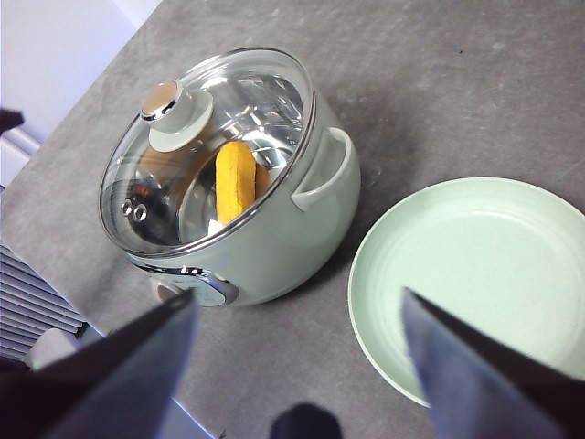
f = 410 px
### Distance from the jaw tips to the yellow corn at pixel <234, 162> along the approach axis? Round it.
Around 31 centimeters.

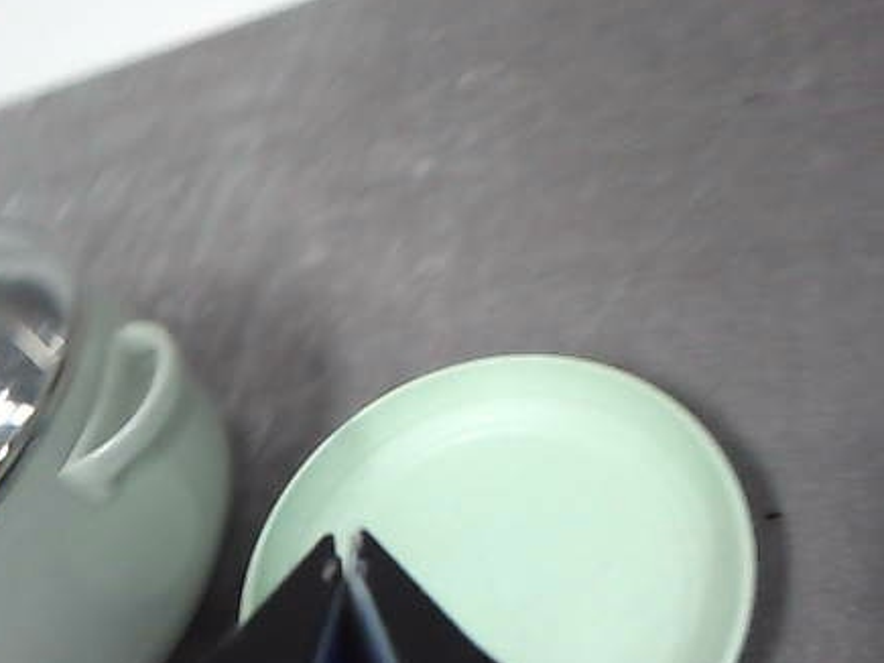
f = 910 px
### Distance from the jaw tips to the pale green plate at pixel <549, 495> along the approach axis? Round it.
Around 22 centimeters.

